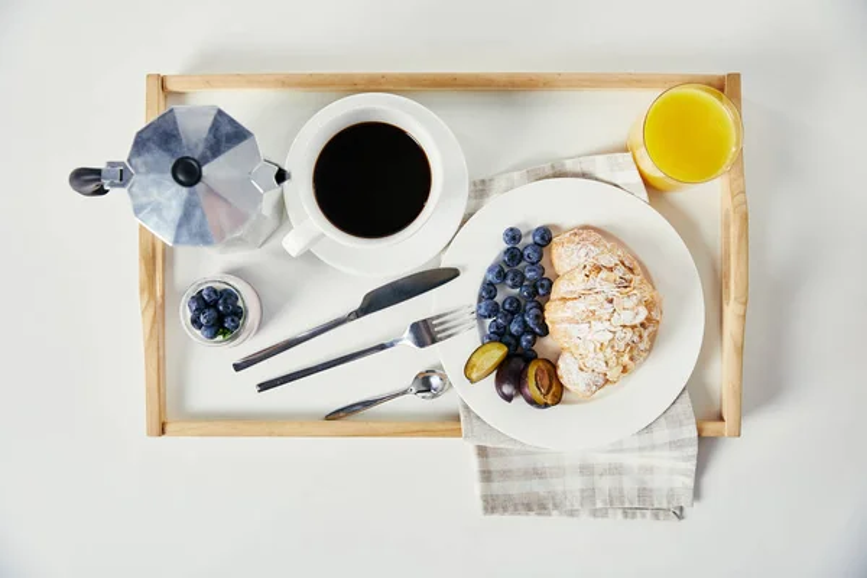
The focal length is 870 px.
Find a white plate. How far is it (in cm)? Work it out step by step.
Position in the image: (633, 387)
Edge pixels: (549, 179), (607, 442)
Apparent size = √((607 - 549)² + (442 - 179)²) = 269 px
Actual size ≈ 22.3 cm
Depth = focal length × actual size / apparent size = 870 × 22.3 / 269 = 72.1 cm
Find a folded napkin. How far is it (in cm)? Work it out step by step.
Position in the image: (590, 471)
Edge pixels: (555, 162), (596, 515)
Apparent size = √((596 - 555)² + (515 - 162)²) = 355 px
Actual size ≈ 30.2 cm
Depth = focal length × actual size / apparent size = 870 × 30.2 / 355 = 74.0 cm
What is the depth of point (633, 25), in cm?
76.8
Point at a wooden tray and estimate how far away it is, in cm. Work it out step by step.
Position in the image: (438, 81)
Edge pixels: (139, 268), (746, 216)
Apparent size = √((746 - 139)² + (268 - 216)²) = 609 px
Actual size ≈ 51.1 cm
Depth = focal length × actual size / apparent size = 870 × 51.1 / 609 = 73.0 cm
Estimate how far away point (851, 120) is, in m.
0.77
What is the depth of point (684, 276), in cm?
72.4
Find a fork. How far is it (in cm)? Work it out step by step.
Position in the image: (409, 337)
Edge pixels: (256, 389), (473, 314)
Apparent size = √((473 - 256)² + (389 - 314)²) = 230 px
Actual size ≈ 19.1 cm
Depth = focal length × actual size / apparent size = 870 × 19.1 / 230 = 72.2 cm
